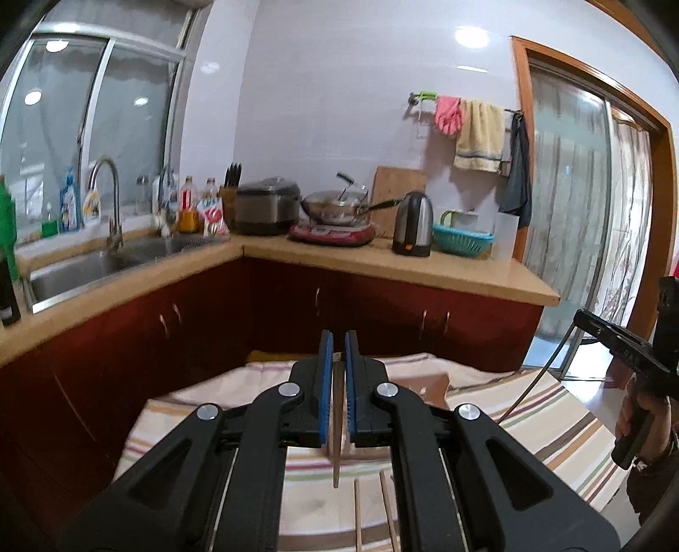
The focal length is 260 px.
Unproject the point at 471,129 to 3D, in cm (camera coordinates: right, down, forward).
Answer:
(60.9, -66.8, 95.7)

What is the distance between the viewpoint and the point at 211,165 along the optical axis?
134.1 centimetres

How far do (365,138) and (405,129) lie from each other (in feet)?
0.71

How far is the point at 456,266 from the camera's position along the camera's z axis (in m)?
0.85

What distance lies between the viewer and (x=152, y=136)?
3.384 ft

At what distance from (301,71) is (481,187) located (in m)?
1.22

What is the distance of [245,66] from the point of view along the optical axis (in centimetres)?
129.9

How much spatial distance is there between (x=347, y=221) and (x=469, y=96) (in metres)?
0.93

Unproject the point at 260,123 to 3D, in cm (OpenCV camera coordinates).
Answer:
(-49.3, -94.7, 138.8)

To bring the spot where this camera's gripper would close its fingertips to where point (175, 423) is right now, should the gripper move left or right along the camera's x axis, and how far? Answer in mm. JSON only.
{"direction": "left", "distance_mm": 306}

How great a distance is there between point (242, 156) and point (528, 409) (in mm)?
1852

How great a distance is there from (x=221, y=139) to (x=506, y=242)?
167.1 centimetres

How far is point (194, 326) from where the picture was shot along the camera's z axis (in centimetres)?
74.1

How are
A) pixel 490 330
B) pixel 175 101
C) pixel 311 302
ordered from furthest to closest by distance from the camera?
pixel 175 101, pixel 311 302, pixel 490 330

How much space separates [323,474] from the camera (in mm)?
321

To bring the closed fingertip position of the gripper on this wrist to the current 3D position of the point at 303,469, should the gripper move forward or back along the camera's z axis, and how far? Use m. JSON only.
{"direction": "forward", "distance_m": 0.196}

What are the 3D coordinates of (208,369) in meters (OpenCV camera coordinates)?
(-0.472, 0.342, 0.814)

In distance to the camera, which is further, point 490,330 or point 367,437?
point 490,330

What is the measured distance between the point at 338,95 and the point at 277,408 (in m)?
1.53

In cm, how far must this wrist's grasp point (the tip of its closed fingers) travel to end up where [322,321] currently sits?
80.0

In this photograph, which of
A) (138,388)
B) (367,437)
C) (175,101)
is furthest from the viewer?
(175,101)

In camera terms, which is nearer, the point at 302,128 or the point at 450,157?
the point at 450,157

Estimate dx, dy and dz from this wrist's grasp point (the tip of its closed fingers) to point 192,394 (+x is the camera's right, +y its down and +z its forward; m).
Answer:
(-0.314, 0.221, 0.324)

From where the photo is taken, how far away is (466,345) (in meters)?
0.77

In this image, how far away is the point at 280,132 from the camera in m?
1.36

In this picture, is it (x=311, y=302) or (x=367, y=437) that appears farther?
(x=311, y=302)

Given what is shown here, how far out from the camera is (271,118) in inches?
53.46
